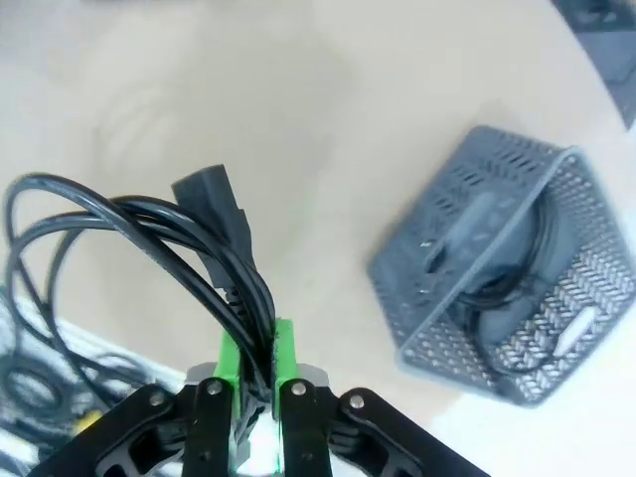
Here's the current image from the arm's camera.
depth reading for pixel column 563, row 141 (inches): 13.6
pixel column 376, row 75 to pixel column 456, row 218 dist (inches): 5.5
pixel column 199, row 318 observed depth (inches): 14.5
d(pixel column 432, row 115, pixel column 199, row 318) (inches): 12.2
